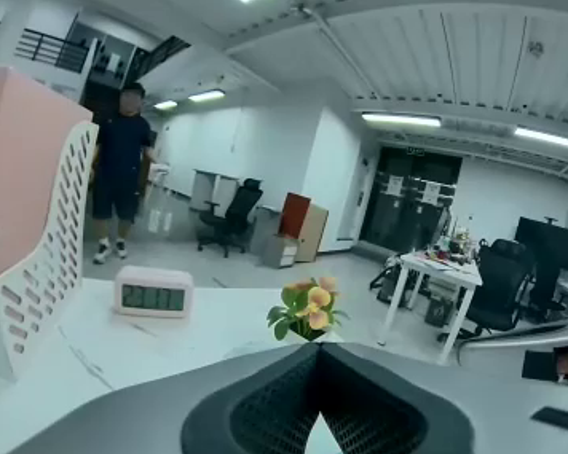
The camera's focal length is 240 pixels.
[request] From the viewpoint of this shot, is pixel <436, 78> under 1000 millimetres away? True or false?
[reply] false
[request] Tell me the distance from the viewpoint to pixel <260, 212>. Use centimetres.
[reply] 329.6 centimetres
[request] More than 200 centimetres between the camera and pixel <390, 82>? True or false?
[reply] true
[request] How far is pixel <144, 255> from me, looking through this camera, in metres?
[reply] 2.380 metres
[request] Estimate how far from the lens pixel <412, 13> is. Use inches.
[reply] 58.8 inches
